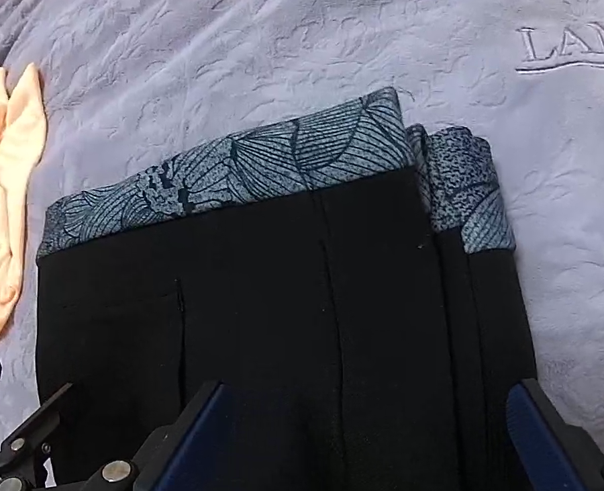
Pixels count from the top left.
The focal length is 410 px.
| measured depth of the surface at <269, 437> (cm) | 15.8 |
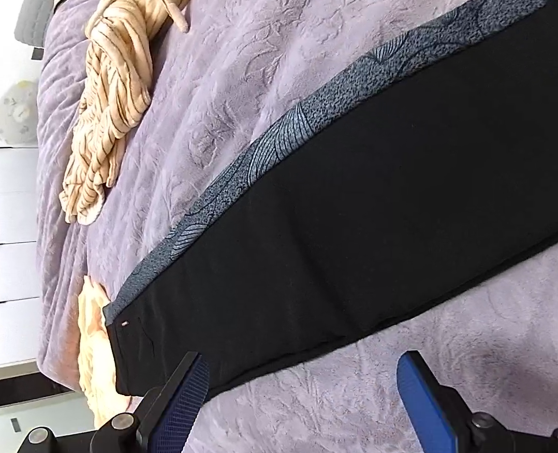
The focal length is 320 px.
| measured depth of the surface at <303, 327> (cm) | 21.2 |
